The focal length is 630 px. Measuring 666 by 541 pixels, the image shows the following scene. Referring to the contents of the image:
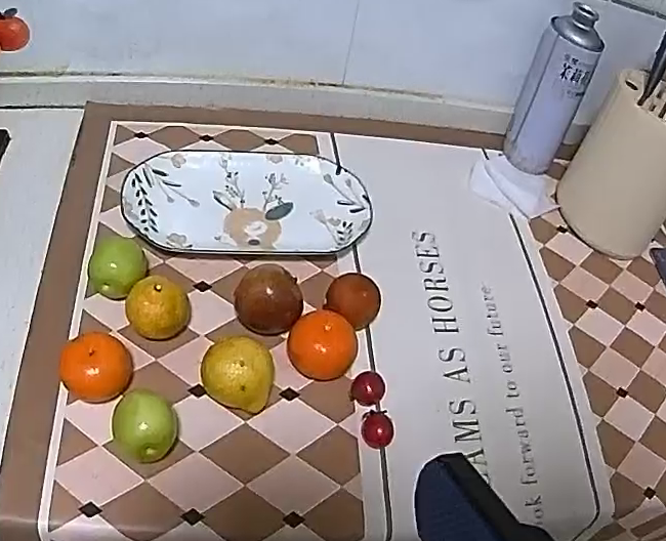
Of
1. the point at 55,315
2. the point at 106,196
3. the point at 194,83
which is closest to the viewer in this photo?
the point at 55,315

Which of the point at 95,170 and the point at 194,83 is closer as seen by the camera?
the point at 95,170

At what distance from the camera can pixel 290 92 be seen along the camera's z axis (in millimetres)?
822

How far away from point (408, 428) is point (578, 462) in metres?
0.192

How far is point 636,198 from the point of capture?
2.397 feet

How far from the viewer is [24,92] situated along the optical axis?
2.446ft

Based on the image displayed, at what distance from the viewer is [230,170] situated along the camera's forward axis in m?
0.729

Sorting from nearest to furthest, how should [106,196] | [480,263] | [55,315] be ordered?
[55,315] < [106,196] < [480,263]

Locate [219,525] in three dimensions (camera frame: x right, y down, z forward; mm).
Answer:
(-84, 208, 478)

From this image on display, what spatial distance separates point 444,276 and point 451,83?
0.308m

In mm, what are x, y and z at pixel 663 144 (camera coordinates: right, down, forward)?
(406, -143, 670)

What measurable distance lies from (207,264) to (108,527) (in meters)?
0.293

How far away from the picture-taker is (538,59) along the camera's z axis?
79.2 cm

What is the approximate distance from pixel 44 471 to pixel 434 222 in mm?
520

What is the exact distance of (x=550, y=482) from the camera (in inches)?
22.44

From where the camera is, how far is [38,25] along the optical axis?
0.689 meters

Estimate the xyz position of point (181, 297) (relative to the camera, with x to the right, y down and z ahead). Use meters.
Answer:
(-0.139, 0.025, 0.568)

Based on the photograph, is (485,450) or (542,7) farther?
(542,7)

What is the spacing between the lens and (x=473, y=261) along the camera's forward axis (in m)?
0.736

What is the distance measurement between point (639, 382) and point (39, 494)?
647mm

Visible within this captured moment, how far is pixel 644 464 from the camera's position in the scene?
0.604 meters

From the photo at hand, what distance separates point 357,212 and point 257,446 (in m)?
0.302

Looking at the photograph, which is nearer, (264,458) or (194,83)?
(264,458)
